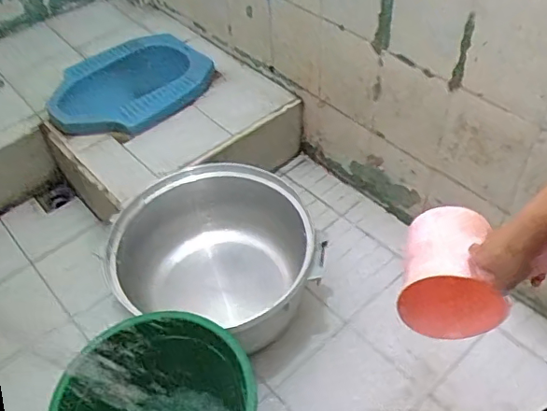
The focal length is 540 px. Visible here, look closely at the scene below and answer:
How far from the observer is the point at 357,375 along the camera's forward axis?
1259mm

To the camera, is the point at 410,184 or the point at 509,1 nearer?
the point at 509,1

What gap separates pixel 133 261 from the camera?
1369 mm

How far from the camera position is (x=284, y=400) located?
1197 millimetres

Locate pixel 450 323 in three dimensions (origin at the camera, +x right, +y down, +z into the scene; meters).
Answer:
(0.239, 0.160, 0.726)

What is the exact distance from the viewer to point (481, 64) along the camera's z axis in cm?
108.6

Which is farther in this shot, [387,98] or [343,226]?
[343,226]

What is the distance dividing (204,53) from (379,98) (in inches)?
29.22

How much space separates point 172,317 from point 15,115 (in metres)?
1.000

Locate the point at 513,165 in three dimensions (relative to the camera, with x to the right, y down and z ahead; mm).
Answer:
(520, -86, 1159)

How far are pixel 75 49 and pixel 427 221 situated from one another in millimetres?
1621

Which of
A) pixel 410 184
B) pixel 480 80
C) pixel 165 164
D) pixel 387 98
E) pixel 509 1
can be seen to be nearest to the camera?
pixel 509 1

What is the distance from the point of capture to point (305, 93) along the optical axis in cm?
166.8

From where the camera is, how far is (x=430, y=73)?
1.226 metres

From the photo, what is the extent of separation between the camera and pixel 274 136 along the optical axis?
1.670m

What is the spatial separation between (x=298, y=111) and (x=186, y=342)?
88.1 centimetres

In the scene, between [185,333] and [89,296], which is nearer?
[185,333]

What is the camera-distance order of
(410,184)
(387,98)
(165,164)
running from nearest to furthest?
(387,98) → (410,184) → (165,164)

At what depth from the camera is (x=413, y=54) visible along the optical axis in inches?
48.41

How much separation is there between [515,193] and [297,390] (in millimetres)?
663

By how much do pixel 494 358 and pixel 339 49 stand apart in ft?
2.696

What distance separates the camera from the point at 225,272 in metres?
1.464

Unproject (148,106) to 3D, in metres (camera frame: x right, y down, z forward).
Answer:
(-0.369, -0.292, 1.589)
